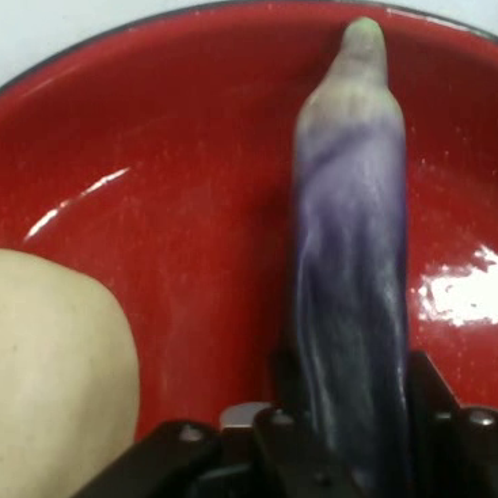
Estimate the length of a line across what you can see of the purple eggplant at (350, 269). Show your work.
True size ≈ 2.4 cm
Edges: (295, 272), (406, 267)
Size in the image = √((406 − 295)² + (272 − 267)²) = 111 px
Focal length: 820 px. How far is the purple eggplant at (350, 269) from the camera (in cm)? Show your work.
Depth = focal length × true size / size in the image = 820 × 2.4 / 111 = 17.7 cm
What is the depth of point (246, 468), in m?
0.13
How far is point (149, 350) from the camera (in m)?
0.24
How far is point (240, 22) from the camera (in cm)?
23.3
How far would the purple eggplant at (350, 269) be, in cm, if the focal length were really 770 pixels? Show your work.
Depth = focal length × true size / size in the image = 770 × 2.4 / 111 = 16.6 cm
